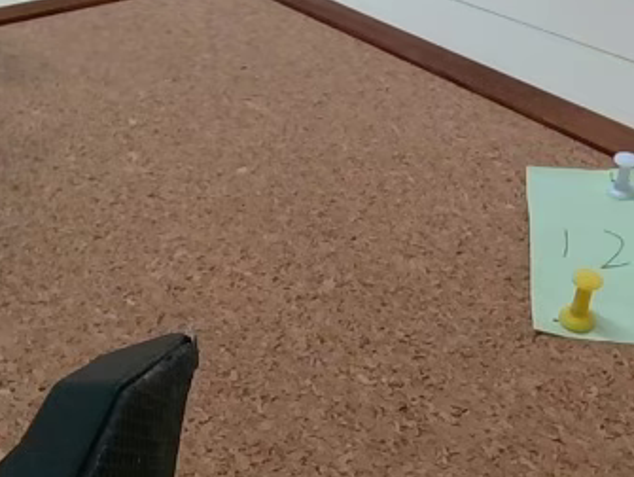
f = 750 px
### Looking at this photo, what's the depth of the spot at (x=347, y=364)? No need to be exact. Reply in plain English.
Along the camera's viewing axis, the spot at (x=347, y=364) is 6 inches out.

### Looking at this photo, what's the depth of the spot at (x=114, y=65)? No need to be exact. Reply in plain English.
Along the camera's viewing axis, the spot at (x=114, y=65) is 12 inches out.

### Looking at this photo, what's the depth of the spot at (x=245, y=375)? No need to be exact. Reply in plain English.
Along the camera's viewing axis, the spot at (x=245, y=375) is 6 inches out.

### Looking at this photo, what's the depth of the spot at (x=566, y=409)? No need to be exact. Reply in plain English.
Along the camera's viewing axis, the spot at (x=566, y=409) is 6 inches out.

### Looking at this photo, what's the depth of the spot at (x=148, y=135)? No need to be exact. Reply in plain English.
Along the camera's viewing axis, the spot at (x=148, y=135) is 10 inches out.

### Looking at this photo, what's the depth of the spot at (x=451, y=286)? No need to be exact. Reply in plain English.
Along the camera's viewing axis, the spot at (x=451, y=286) is 7 inches out.

